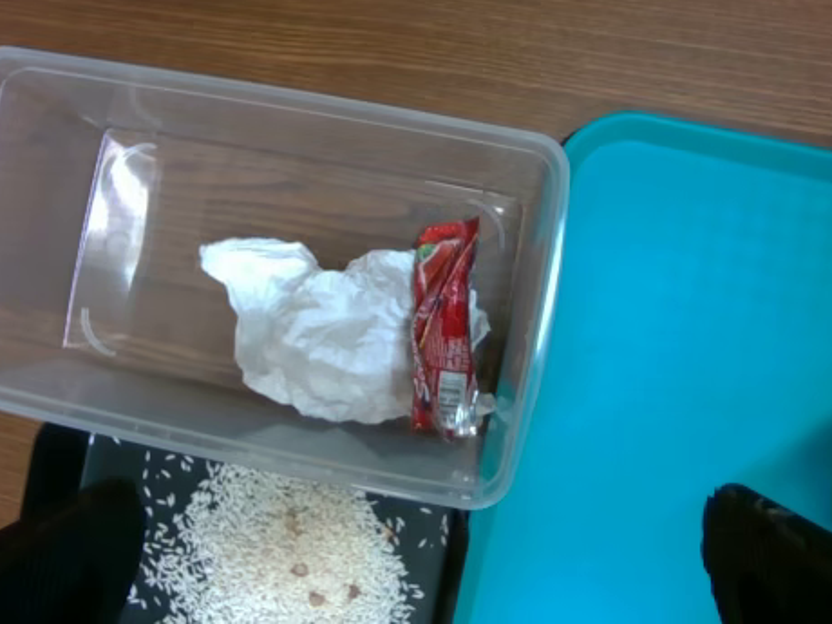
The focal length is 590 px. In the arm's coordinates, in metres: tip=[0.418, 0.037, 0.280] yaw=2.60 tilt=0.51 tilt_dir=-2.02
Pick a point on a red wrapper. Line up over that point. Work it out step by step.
Red wrapper: at (447, 243)
Going straight down, the gripper lands at: (447, 377)
Error right in the image ≈ 0.000 m
Error up in the image ≈ 0.080 m
Image right, in the arm's axes = (cos(yaw), sin(yaw)) = (cos(2.60), sin(2.60)) = (-0.857, 0.516)
Image up, in the arm's axes = (-sin(yaw), cos(yaw)) = (-0.516, -0.857)
Move = error right · image right + error up · image up = 0.000 · (-0.857, 0.516) + 0.080 · (-0.516, -0.857) = (-0.041, -0.069) m
New position = tip + move = (0.418, 0.037) + (-0.041, -0.069) = (0.377, -0.032) m
Length of the move = √((-0.041)² + (-0.069)²) = 0.080 m
Lined up before the move (within 0.02 m)? 0.080 ≥ 0.02, so no
